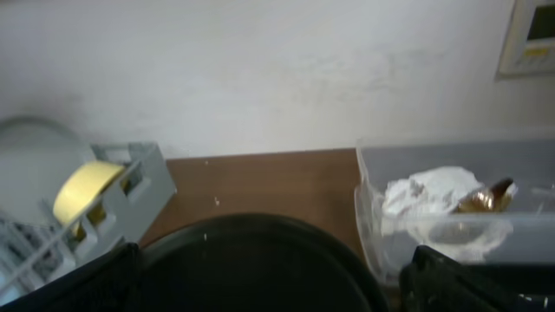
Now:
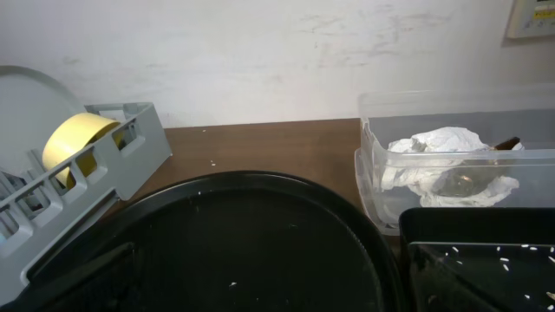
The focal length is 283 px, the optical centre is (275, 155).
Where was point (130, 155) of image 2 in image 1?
[136, 200]
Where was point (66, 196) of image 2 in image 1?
[78, 251]
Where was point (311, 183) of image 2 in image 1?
[313, 227]
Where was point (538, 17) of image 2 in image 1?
[528, 55]
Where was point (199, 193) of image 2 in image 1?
[204, 238]
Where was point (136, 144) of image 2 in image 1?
[142, 187]
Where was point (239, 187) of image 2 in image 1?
[244, 230]
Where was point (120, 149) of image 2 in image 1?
[126, 194]
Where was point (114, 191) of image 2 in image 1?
[123, 237]
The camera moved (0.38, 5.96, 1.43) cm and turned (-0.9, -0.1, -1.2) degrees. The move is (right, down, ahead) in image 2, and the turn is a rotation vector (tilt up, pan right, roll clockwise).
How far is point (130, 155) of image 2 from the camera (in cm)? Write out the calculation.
Same point in image 1: (136, 200)
Lens distortion: small
Corrected for the turn = (136, 200) rotated by (0.9, 0.1, 1.2) degrees = (136, 193)
Disparity in y = 193 − 155 = 38 px
Pixels from centre = 193 − 155 = 38 px
Depth = (focal length × move down − pixels from centre × move ahead) ÷ disparity = (283 × 5.96 − 38 × 1.43) ÷ 38 = (1686.68 − 54.34) ÷ 38 = 1632.34 ÷ 38 = 43.0 cm
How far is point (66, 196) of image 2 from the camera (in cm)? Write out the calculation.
Same point in image 1: (78, 251)
Lens distortion: small
Corrected for the turn = (78, 251) rotated by (0.9, 0.1, 1.2) degrees = (78, 242)
Disparity in y = 242 − 196 = 46 px
Pixels from centre = 242 − 155 = 87 px
Depth = (focal length × move down − pixels from centre × move ahead) ÷ disparity = (283 × 5.96 − 87 × 1.43) ÷ 46 = (1686.68 − 124.41) ÷ 46 = 1562.27 ÷ 46 = 34.0 cm
